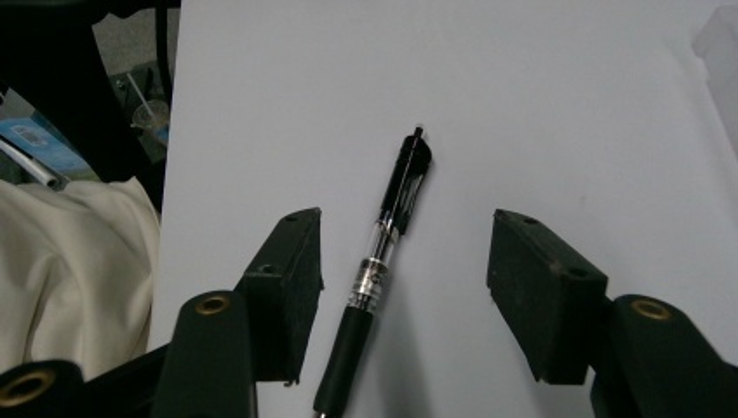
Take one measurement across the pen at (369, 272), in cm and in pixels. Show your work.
Real size ~ 1.1 cm
Edges: (358, 269), (385, 278)
Size in the image = sqrt((385 - 358)**2 + (278 - 269)**2) = 28 px
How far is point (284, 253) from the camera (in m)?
0.08
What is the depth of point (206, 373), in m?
0.05
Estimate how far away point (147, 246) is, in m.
0.27
